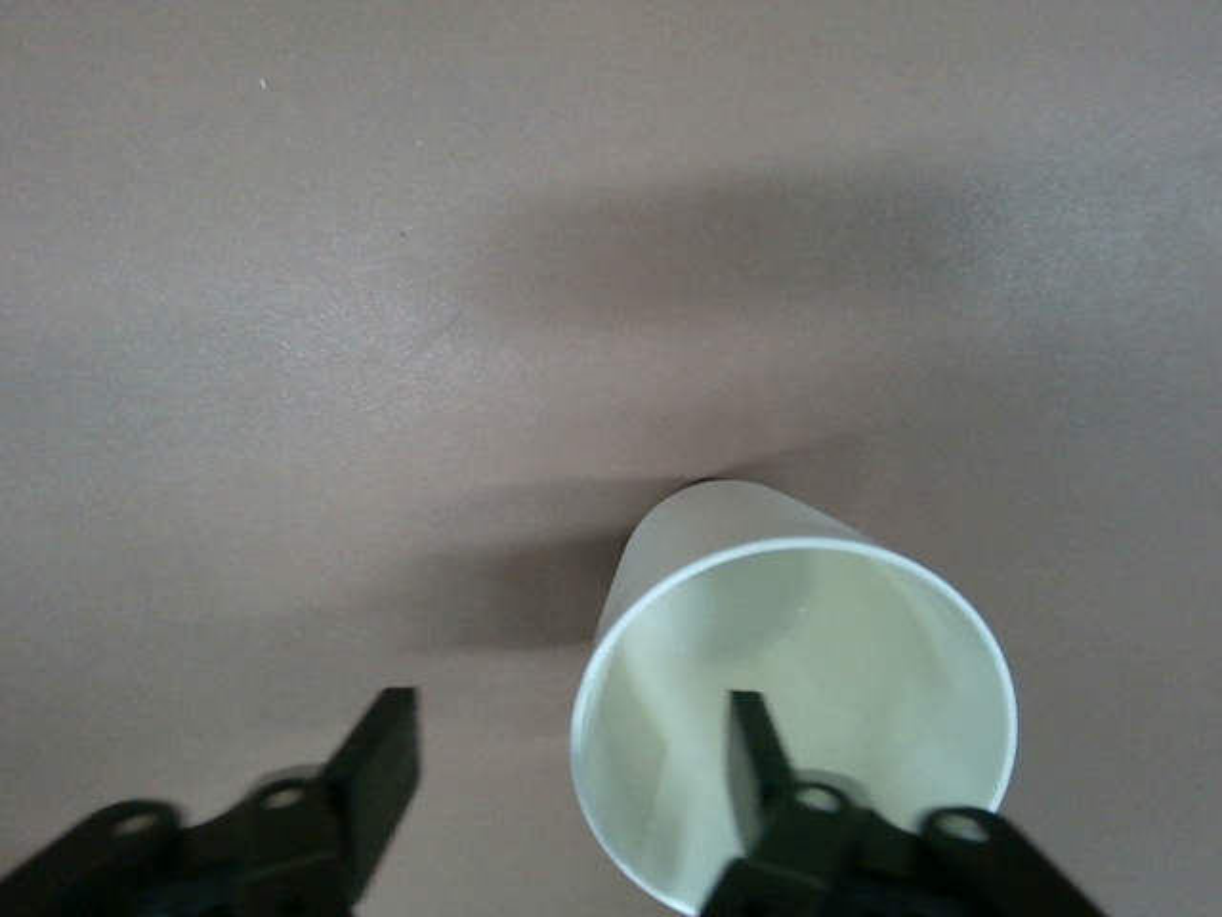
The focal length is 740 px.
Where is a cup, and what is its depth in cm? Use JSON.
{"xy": [745, 591], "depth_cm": 20.8}
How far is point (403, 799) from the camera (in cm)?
14.9
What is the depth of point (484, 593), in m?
0.207
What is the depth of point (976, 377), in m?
0.197
